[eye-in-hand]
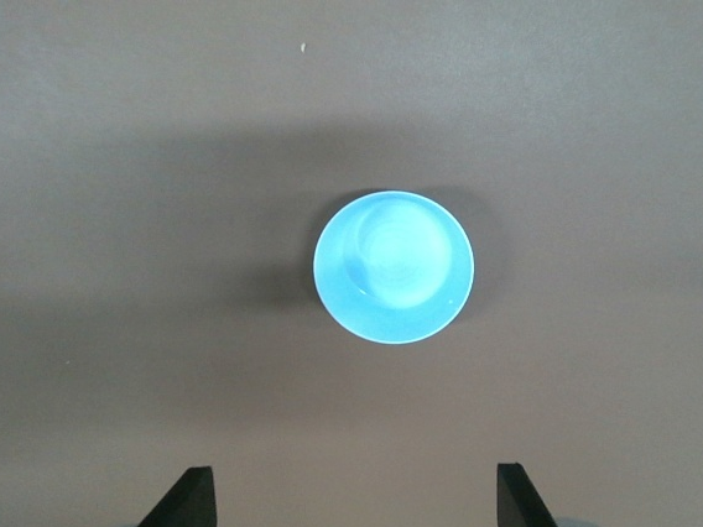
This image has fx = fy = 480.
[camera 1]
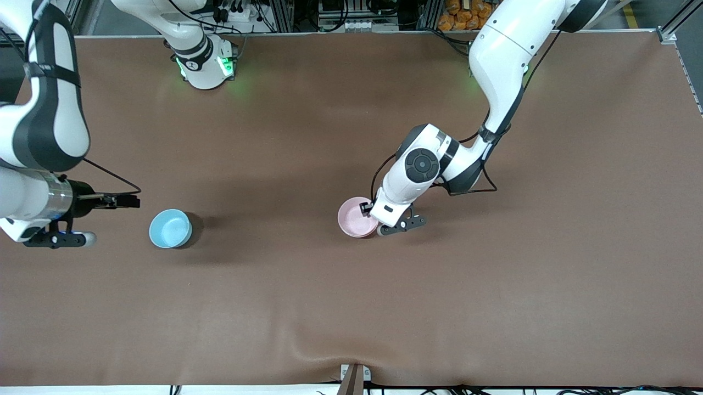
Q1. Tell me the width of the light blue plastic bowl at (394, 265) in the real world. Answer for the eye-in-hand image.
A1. 12.2 cm.

